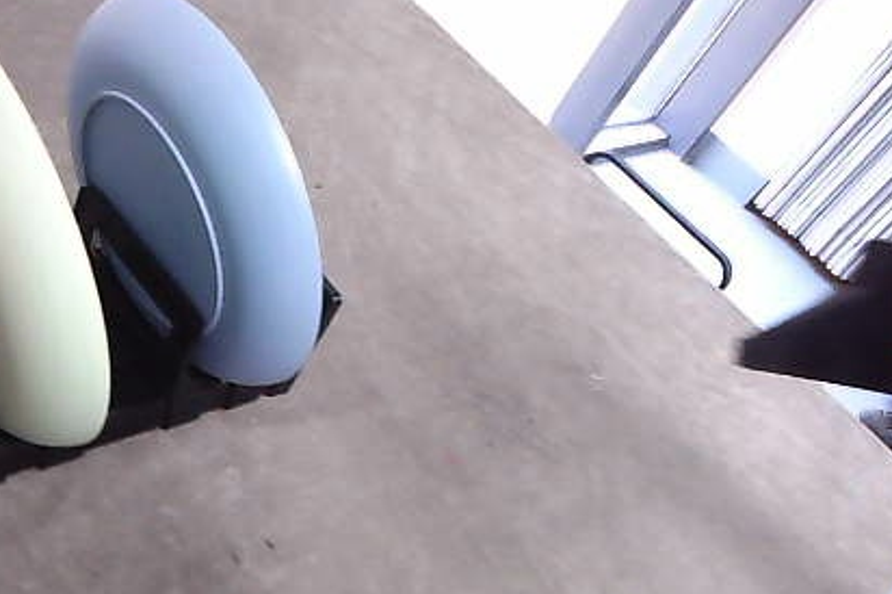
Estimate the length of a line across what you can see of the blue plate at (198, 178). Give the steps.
True span ≈ 18.4 cm
Edge pixels: (97, 9), (306, 361)
Span in pixels = sqrt((306 - 97)^2 + (361 - 9)^2) = 409 px
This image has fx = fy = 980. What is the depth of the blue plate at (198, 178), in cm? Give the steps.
Depth = focal length * true span / span in pixels = 980 * 18.4 / 409 = 44.1 cm
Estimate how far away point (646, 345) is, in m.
0.819
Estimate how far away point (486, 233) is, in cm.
82.8
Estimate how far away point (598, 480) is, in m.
0.672
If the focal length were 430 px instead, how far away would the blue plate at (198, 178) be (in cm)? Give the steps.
Depth = focal length * true span / span in pixels = 430 * 18.4 / 409 = 19.3 cm
